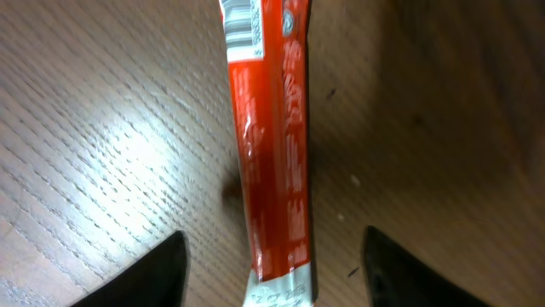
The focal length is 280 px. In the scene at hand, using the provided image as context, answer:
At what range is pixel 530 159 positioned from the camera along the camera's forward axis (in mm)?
121

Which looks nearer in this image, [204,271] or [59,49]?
[59,49]

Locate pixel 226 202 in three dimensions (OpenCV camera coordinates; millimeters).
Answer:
(-19, 22, 119)

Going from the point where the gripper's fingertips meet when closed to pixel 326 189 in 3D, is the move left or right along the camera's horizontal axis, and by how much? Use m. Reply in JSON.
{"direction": "right", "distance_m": 0.025}

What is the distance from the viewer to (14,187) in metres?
0.11

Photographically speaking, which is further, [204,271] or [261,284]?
[204,271]

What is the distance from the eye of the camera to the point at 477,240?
12.9cm

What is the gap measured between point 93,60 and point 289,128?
7.9 cm

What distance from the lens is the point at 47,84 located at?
10.5 cm

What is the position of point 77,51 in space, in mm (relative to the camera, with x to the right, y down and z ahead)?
(-72, -38, 103)

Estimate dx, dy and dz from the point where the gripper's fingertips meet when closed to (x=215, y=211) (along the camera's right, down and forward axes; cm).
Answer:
(-2.3, -0.9, 2.5)

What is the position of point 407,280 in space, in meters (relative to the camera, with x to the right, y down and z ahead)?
(0.033, 0.031, 0.065)

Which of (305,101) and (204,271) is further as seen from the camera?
(204,271)

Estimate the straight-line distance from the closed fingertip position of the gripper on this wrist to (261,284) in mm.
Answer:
18

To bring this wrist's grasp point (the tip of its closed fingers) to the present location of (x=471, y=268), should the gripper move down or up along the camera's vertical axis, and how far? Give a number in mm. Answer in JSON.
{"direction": "down", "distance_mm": 21}

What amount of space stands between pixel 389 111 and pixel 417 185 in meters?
0.04

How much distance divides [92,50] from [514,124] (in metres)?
0.17

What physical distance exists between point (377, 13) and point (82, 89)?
11.8 centimetres

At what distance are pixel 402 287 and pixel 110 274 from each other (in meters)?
0.12

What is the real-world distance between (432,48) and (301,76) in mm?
55

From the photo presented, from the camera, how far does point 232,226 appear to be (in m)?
0.12

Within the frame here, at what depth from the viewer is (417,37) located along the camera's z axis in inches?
4.22

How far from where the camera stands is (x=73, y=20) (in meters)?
0.10

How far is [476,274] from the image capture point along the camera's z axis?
0.437 ft

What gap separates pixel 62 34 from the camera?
0.10 m
